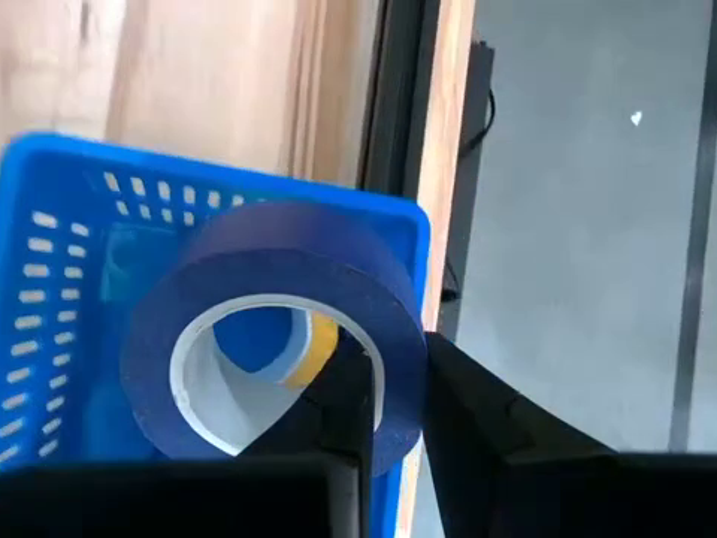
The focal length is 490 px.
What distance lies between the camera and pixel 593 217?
4.416ft

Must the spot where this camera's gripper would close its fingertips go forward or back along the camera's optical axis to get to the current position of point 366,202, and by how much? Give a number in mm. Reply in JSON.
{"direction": "forward", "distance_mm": 30}

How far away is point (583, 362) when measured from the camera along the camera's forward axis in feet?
4.372

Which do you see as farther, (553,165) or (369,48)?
(553,165)

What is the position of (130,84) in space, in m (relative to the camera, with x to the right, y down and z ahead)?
(-0.082, -0.066, 0.171)

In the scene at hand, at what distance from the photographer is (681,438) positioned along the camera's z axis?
4.759 ft

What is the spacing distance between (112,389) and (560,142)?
4.448 feet

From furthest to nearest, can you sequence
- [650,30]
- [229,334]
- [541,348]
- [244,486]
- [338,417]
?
[650,30], [541,348], [229,334], [338,417], [244,486]

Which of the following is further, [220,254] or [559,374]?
[559,374]

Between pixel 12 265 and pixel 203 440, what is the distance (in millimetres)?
63

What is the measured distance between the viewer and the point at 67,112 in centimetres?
16.4

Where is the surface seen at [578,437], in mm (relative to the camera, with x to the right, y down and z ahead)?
(29, 22, 63)

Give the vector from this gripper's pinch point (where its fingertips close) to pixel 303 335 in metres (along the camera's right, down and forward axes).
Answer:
(-0.028, 0.004, 0.054)

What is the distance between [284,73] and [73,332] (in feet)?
0.395

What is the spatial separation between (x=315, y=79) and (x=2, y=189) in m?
0.120

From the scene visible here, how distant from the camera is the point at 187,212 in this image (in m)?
0.154

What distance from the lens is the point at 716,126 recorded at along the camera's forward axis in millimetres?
1511

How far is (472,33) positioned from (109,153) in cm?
16.4

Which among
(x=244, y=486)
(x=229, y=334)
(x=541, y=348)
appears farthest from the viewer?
(x=541, y=348)

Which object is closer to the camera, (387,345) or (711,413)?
(387,345)

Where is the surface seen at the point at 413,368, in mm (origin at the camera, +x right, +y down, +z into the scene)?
(10, 19, 92)

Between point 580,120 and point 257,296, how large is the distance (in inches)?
57.02

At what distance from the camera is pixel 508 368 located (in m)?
1.251

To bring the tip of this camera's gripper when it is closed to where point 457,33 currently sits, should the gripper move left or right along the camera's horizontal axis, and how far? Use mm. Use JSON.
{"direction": "right", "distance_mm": 33}

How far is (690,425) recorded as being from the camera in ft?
4.807

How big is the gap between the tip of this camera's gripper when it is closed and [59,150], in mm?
96

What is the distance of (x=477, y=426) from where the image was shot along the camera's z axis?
0.066 m
